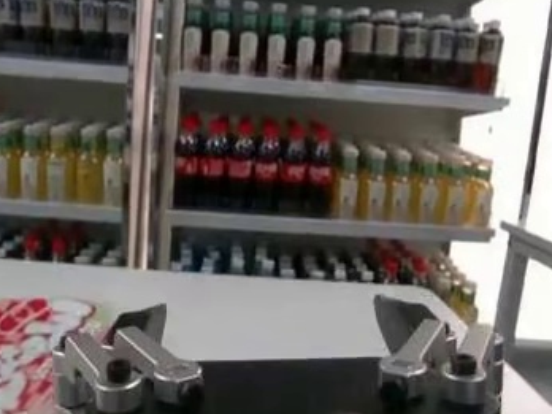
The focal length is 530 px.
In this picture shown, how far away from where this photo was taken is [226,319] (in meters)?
0.541

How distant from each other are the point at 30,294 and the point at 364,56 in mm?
1081

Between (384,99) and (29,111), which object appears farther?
(29,111)

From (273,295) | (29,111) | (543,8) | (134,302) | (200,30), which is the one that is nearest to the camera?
(134,302)

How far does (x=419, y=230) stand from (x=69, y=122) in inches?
38.77

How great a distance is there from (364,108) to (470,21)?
1.373 ft

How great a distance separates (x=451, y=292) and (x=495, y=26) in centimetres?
71.7

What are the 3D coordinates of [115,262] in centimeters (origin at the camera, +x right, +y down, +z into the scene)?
(-43.6, 15.0, 141.0)

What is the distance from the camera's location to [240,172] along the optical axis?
1378 millimetres

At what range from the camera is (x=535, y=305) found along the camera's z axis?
213.0 cm

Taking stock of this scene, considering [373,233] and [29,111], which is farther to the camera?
[29,111]

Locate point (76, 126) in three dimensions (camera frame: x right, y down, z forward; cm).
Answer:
(-54.0, -21.9, 140.4)

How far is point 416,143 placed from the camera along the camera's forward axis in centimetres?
165.8

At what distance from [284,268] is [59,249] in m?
0.603

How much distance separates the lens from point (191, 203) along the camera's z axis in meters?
1.396

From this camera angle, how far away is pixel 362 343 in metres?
0.517

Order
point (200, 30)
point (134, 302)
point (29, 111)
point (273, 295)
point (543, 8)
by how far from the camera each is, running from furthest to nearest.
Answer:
point (543, 8) → point (29, 111) → point (200, 30) → point (273, 295) → point (134, 302)

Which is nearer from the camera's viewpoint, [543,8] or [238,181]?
[238,181]

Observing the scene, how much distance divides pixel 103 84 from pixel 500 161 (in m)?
1.367

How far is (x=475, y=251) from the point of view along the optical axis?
6.106ft

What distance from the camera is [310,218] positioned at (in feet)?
4.576

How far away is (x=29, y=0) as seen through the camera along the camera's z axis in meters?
1.293

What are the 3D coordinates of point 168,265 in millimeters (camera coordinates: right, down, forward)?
(-291, 159, 1420)
